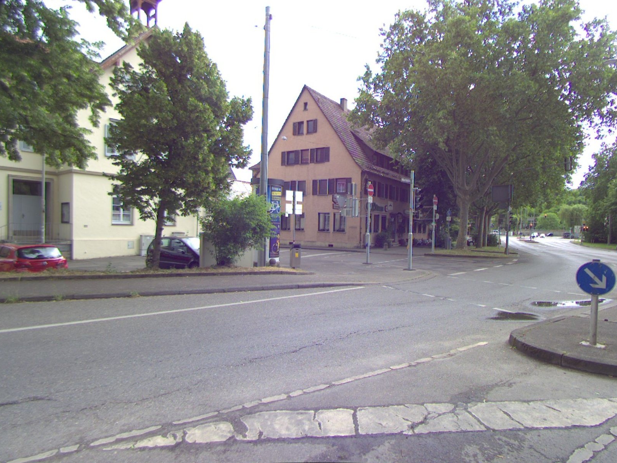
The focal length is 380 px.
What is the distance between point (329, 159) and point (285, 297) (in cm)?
2661

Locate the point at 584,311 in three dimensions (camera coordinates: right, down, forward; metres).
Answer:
(5.57, 1.54, 7.48)

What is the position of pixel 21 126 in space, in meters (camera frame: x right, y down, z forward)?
(-9.78, -3.45, 13.28)

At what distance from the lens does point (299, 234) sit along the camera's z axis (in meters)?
35.8

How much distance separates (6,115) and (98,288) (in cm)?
791

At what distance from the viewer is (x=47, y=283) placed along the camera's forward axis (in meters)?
8.34

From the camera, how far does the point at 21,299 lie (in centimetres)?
738

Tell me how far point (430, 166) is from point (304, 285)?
29.2 metres

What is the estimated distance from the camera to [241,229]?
12.1 m

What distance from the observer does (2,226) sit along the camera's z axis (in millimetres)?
20553

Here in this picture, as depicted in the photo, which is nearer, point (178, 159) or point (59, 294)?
point (59, 294)

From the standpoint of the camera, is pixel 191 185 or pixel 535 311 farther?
pixel 191 185

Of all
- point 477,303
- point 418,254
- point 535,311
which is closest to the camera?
point 535,311

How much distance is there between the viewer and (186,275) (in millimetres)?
10274

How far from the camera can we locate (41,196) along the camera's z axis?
22396mm

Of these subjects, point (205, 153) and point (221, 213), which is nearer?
point (205, 153)

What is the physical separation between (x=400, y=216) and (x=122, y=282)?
3553cm

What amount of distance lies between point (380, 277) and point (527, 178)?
33.9 meters

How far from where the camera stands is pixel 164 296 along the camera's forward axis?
8133 mm

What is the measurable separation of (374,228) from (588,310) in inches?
1083

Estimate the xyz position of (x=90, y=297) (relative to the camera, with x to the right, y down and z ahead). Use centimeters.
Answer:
(-435, 127, 768)

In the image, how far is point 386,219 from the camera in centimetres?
3723

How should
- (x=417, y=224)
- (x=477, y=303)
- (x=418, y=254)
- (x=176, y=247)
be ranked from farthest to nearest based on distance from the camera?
(x=417, y=224) → (x=418, y=254) → (x=176, y=247) → (x=477, y=303)
